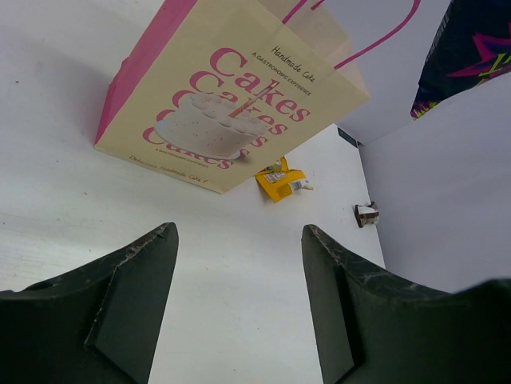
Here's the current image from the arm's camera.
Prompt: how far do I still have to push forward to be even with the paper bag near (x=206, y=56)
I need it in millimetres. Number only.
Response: 195

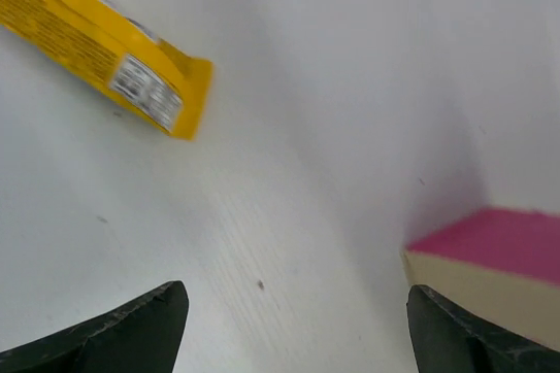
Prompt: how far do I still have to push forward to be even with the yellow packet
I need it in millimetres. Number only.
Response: 139

